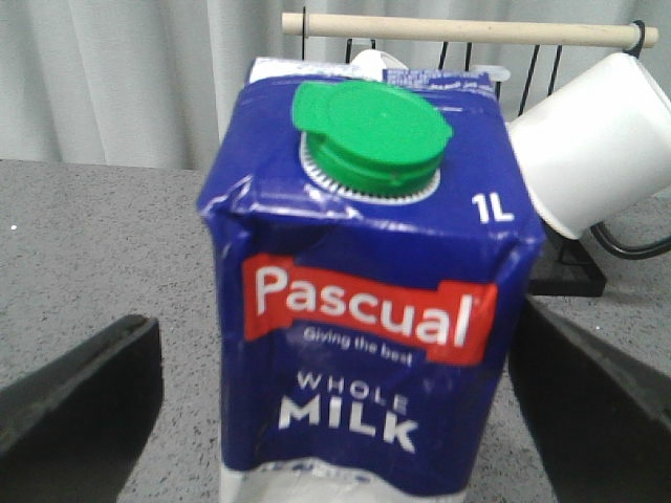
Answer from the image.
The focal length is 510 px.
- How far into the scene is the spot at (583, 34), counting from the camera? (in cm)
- 33.3cm or so.
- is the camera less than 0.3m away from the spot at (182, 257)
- No
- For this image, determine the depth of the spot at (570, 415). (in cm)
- Somewhere near 8.3cm.
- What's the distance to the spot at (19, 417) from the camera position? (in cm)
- Somewhere near 6.3cm.
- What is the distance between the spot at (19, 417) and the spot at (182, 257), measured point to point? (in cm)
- Straight line: 35.4cm.
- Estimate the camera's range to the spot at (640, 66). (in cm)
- 30.6cm from the camera.
